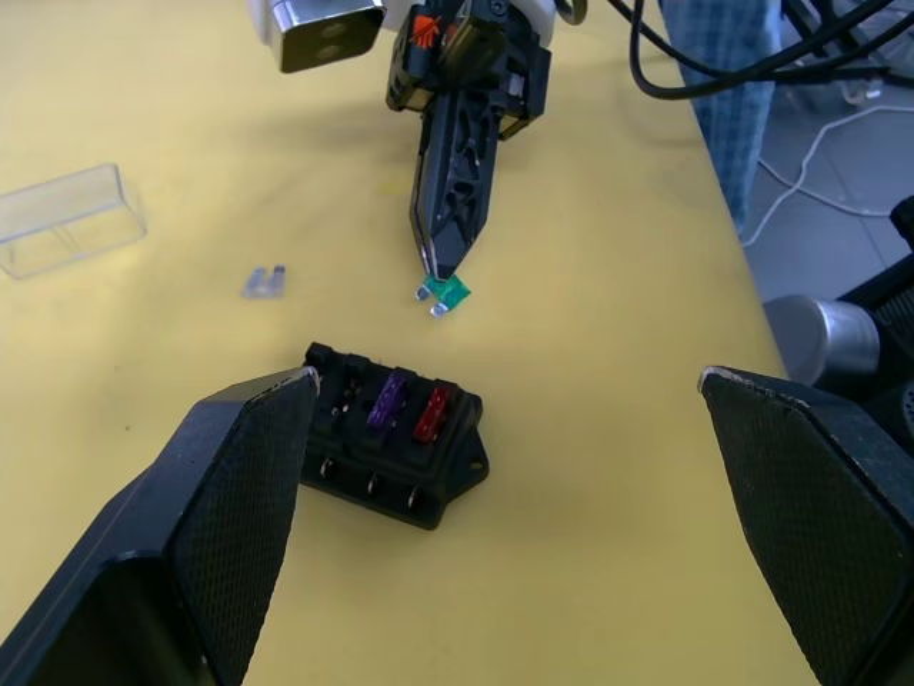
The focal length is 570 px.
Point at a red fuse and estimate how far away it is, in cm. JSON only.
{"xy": [433, 412], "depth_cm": 18.7}
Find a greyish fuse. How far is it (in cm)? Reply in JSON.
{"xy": [264, 282], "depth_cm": 26.1}
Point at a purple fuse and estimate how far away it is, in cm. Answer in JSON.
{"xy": [389, 403], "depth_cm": 18.9}
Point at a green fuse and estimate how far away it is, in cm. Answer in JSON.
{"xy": [450, 293], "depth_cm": 24.0}
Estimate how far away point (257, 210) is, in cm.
29.3
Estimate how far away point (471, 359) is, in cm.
23.1
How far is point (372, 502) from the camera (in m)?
0.188
